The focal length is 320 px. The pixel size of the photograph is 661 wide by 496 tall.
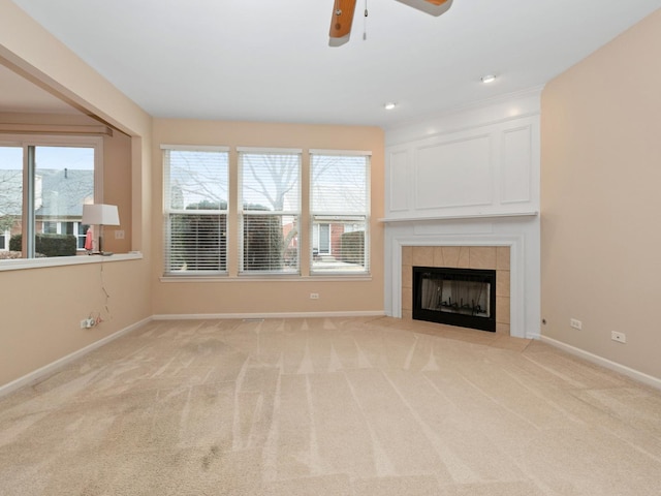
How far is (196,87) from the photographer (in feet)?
12.4

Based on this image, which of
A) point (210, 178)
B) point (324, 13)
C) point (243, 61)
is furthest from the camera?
point (210, 178)

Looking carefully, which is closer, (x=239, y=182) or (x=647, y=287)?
(x=647, y=287)

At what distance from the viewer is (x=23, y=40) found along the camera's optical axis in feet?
8.21

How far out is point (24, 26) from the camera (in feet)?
8.26

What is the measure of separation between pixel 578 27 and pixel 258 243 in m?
4.30

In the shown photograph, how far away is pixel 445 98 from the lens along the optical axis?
13.4ft

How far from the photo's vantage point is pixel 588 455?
1.71 meters

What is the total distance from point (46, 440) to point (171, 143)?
4024mm

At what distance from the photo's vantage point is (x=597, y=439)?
6.07 feet

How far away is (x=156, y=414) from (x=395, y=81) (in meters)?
3.83

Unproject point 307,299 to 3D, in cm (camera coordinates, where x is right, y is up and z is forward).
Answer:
(-36, -79, 498)

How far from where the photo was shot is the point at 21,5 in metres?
2.47

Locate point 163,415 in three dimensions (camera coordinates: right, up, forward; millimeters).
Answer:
(-1091, -1098, 2111)

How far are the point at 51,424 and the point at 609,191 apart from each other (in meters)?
4.64

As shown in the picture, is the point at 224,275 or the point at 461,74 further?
the point at 224,275

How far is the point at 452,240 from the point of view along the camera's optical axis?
4.51 meters

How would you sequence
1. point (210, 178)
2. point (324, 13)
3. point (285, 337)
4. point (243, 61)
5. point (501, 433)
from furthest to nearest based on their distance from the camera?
point (210, 178), point (285, 337), point (243, 61), point (324, 13), point (501, 433)

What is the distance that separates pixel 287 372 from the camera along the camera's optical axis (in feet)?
9.32

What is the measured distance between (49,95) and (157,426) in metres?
4.31

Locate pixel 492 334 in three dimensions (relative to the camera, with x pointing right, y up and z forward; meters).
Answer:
(2.07, -1.10, 4.12)

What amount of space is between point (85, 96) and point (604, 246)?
522 cm

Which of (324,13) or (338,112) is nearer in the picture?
(324,13)
